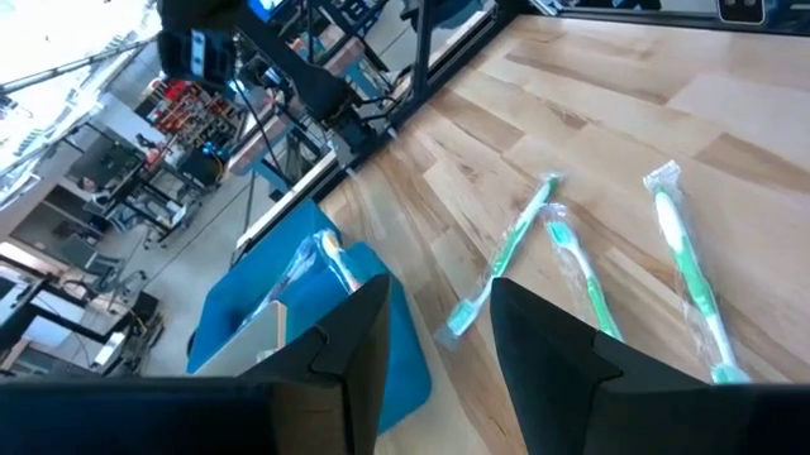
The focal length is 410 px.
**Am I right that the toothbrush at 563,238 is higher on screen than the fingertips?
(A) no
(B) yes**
B

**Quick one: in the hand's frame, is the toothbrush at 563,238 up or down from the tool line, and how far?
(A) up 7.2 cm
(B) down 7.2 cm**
B

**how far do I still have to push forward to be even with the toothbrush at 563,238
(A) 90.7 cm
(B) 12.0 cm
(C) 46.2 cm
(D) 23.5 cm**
D

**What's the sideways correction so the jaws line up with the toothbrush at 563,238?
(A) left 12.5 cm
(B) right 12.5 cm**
B

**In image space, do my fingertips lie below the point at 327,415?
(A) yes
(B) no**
B

